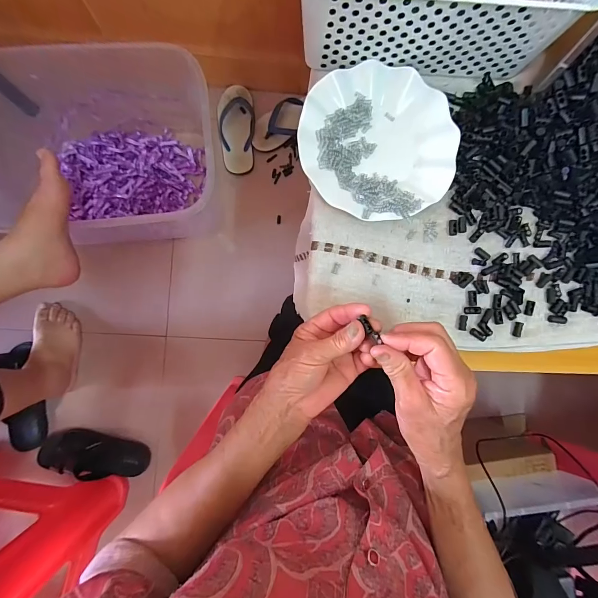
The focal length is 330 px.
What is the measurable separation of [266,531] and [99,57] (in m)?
0.994

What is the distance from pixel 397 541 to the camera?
0.283m

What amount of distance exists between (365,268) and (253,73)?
2.545 feet

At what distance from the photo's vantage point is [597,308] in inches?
15.23

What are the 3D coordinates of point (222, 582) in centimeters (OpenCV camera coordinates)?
(-4.9, 18.2, 21.1)

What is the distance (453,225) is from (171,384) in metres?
0.755

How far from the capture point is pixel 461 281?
38.8 cm

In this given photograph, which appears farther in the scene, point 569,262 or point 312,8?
point 569,262

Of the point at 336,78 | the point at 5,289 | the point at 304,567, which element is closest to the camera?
the point at 304,567

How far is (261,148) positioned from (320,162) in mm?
570

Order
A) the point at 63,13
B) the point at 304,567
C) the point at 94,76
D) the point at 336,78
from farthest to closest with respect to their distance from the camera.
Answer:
1. the point at 94,76
2. the point at 63,13
3. the point at 336,78
4. the point at 304,567

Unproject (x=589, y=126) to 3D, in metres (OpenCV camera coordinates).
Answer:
(0.319, -0.189, 0.353)

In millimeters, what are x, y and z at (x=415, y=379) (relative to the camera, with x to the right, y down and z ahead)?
(102, 70, 282)

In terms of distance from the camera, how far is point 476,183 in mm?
388

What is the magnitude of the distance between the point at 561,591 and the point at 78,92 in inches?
57.41

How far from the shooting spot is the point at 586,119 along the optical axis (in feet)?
1.153

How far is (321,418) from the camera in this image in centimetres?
43.8

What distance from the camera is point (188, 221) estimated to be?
2.840 ft

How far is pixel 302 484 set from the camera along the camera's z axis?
34.6cm

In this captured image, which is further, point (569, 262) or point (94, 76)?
point (94, 76)

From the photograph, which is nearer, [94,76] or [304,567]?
[304,567]

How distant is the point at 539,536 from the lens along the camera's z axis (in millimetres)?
582

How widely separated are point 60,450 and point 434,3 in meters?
1.040
